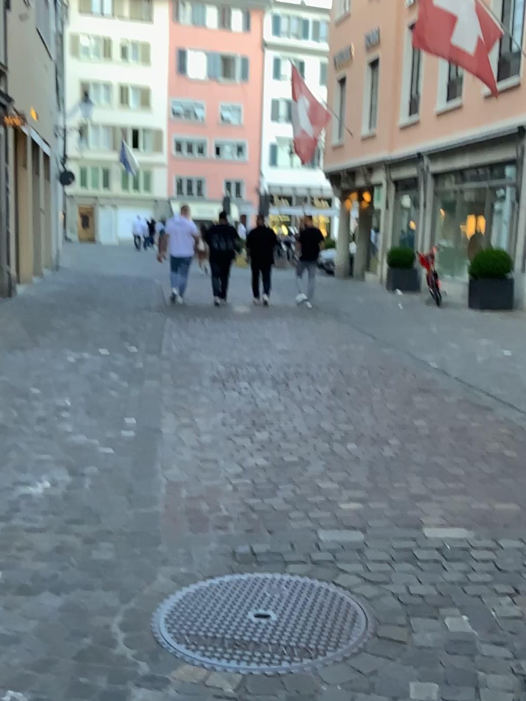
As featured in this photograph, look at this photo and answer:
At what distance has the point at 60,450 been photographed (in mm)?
4427

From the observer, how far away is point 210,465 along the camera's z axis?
433 centimetres

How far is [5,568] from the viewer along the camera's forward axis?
10.3 feet

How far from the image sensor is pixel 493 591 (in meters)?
2.99

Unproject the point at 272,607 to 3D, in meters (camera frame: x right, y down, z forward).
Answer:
(0.03, 0.86, 2.81)

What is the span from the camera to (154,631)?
2.65 meters

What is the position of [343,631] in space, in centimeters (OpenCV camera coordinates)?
(25, 88, 265)

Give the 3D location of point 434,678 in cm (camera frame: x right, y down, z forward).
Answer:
(49, 93, 239)

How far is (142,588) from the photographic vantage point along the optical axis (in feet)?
9.89

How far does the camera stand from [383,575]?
313 centimetres

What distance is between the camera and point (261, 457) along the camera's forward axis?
4.42 metres

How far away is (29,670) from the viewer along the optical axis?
2.40m
